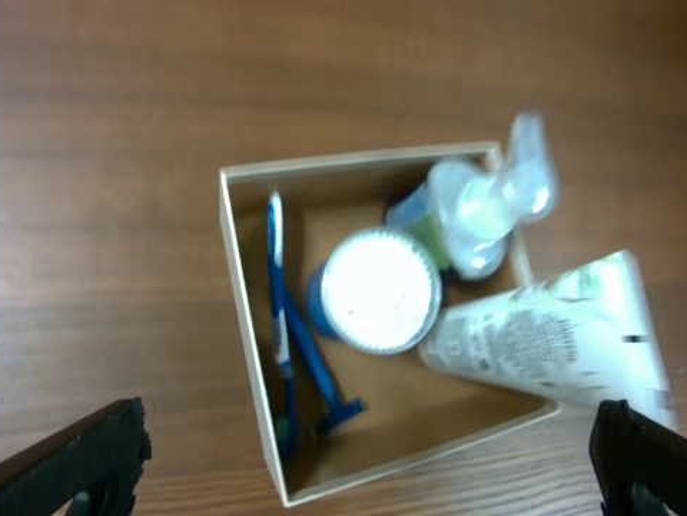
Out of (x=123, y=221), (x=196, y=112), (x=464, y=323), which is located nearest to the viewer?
(x=464, y=323)

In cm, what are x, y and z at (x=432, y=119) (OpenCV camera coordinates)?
(8.2, -12.6, 42.1)

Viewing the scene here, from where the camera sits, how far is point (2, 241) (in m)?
0.321

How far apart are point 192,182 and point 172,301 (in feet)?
0.296

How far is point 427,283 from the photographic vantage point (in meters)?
0.301

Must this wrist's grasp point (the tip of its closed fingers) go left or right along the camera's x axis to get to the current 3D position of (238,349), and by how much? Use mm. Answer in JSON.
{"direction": "left", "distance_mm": 82}

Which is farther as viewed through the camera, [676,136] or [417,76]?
[676,136]

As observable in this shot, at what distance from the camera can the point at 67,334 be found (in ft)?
1.055

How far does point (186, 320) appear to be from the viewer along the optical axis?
1.120 feet

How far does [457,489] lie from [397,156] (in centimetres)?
27.0

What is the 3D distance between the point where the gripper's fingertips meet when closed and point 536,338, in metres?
0.163

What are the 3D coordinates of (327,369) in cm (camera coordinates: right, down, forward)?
(-1.2, 8.5, 36.0)

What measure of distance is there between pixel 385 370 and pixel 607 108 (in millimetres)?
368

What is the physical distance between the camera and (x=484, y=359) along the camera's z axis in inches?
10.74

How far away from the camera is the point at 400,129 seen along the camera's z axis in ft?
1.347

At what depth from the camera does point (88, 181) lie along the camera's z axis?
34.1cm

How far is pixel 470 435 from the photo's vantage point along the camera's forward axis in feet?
0.978

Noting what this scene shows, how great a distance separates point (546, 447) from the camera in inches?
15.59

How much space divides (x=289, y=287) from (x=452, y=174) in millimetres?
151

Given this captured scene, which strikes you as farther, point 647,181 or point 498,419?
point 647,181

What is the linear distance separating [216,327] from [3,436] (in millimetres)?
143

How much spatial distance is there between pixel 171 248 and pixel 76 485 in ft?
0.937

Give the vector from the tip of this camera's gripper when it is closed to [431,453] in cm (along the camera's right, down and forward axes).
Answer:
(5.0, 8.7, 19.0)

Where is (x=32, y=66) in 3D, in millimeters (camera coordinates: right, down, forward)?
(-222, -137, 344)

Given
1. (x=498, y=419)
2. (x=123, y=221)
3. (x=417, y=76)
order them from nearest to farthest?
(x=498, y=419)
(x=123, y=221)
(x=417, y=76)

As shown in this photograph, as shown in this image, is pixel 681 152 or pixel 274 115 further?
pixel 681 152

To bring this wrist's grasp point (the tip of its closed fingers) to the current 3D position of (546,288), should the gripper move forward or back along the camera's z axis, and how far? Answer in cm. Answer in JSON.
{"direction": "forward", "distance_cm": 13.4}
